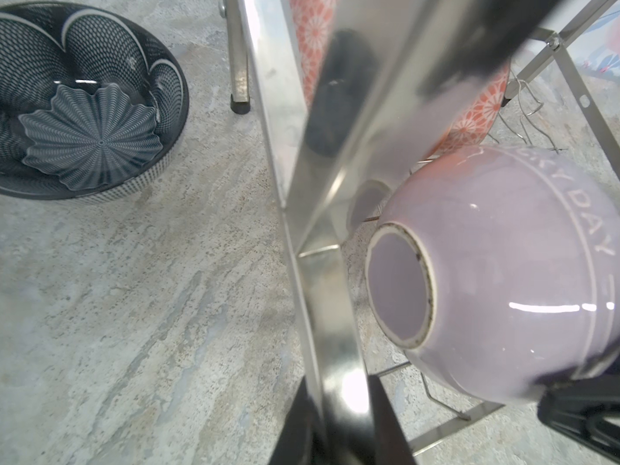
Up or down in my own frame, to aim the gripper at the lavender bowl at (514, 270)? up
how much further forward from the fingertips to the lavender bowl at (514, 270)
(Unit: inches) 0.7
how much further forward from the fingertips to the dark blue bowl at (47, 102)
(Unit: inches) 5.3
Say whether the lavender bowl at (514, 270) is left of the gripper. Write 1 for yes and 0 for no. 0
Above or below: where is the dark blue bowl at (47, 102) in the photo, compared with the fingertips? above
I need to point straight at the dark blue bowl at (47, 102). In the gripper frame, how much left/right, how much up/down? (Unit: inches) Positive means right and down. (-7.2, -2.7)
